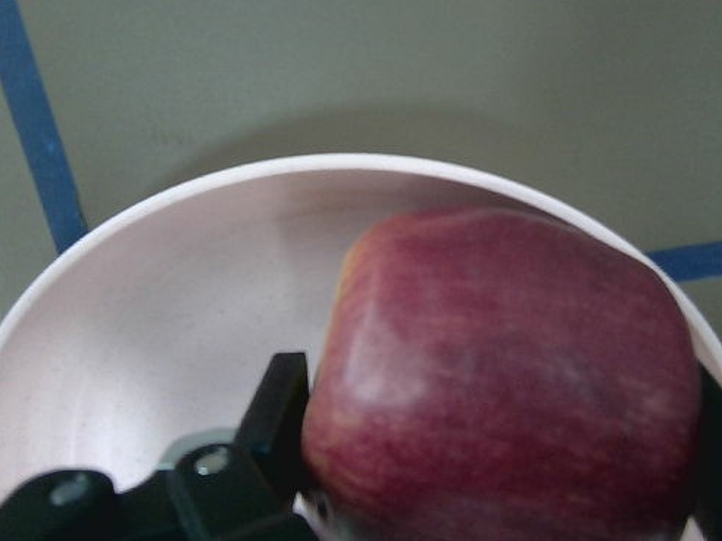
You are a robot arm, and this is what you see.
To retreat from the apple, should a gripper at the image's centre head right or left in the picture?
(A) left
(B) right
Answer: (A) left
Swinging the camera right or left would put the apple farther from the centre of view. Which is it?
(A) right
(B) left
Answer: (B) left
